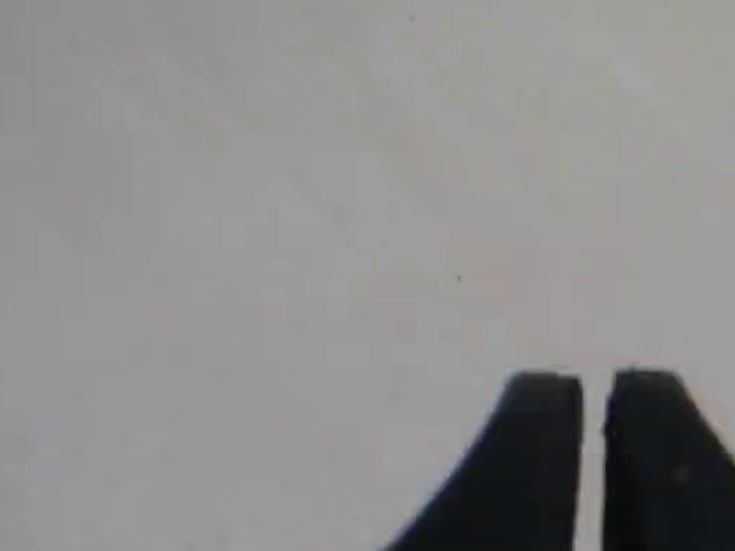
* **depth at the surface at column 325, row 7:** 482 millimeters
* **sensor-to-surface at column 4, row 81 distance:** 452 millimeters
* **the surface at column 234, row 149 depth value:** 442 millimeters
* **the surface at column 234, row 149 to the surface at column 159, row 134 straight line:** 26 millimeters
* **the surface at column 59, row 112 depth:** 446 millimeters
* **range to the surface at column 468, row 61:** 473 millimeters
